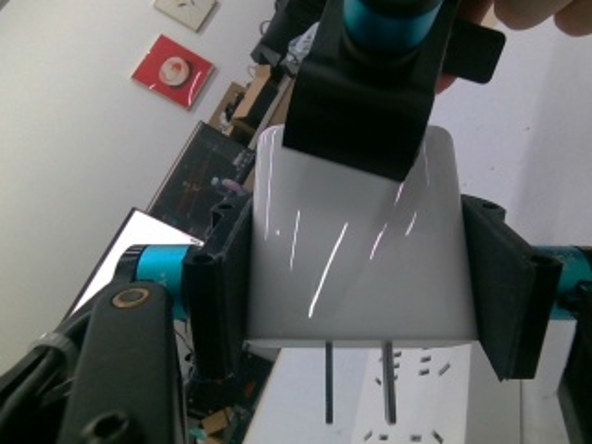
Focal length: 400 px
- Now determine: the spot at (71, 24) or the white charger @ (356, 241), which is farther from the camera?
- The spot at (71, 24)
- between the spot at (278, 93) and the spot at (402, 224) which is further from camera
- The spot at (278, 93)
- In this picture, how far from the camera is the spot at (308, 271) (cm)?
- Approximately 8 centimeters
- Depth of the spot at (24, 241) from the viewer (cm)?
- Approximately 249 centimeters
- Taking the spot at (172, 204) as the reference, how far behind it is the spot at (154, 78) in depth (cm)?
- Approximately 98 centimeters
- How far is it from the white charger @ (356, 241) over to the spot at (154, 78) (cm)?
- Approximately 297 centimeters
- Quick check: how far is the spot at (71, 24) from the spot at (172, 204) (cm)?
- Approximately 175 centimeters
